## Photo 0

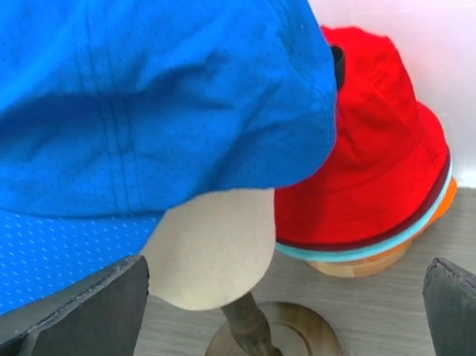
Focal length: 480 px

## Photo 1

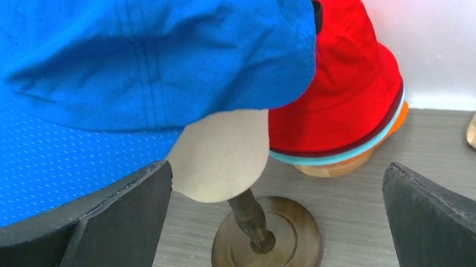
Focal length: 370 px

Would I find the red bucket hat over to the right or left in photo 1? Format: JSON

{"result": "right"}

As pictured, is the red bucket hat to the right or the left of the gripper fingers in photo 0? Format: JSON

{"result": "right"}

